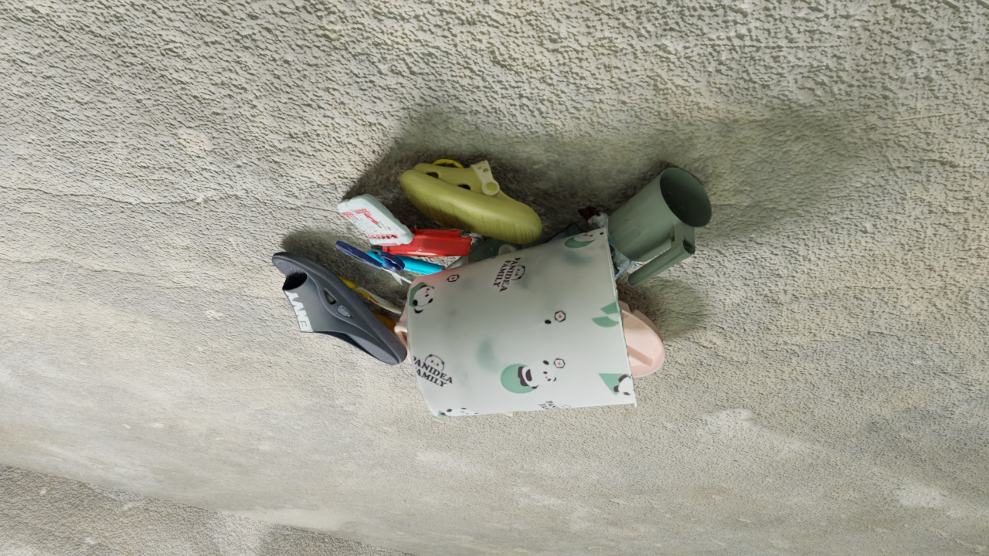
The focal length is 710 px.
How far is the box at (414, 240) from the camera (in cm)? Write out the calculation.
Opposite edges: (338, 204), (465, 255)
Real size across the view ≈ 18.1 cm
Size in the image = √((465 − 338)² + (255 − 204)²) = 137 px
Depth = focal length × real size ÷ size in the image = 710 × 18.1 ÷ 137 = 93.8 cm
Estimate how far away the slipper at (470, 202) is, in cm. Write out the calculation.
Opposite edges: (399, 181), (538, 215)
Real size across the view ≈ 18.1 cm
Size in the image = √((538 − 399)² + (215 − 181)²) = 143 px
Depth = focal length × real size ÷ size in the image = 710 × 18.1 ÷ 143 = 89.9 cm
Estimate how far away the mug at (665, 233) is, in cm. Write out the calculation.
Opposite edges: (620, 254), (702, 186)
Real size across the view ≈ 13.1 cm
Size in the image = √((702 − 620)² + (254 − 186)²) = 107 px
Depth = focal length × real size ÷ size in the image = 710 × 13.1 ÷ 107 = 86.9 cm
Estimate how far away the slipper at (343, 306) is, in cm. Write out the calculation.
Opposite edges: (274, 255), (398, 364)
Real size across the view ≈ 25.9 cm
Size in the image = √((398 − 274)² + (364 − 255)²) = 165 px
Depth = focal length × real size ÷ size in the image = 710 × 25.9 ÷ 165 = 111.4 cm
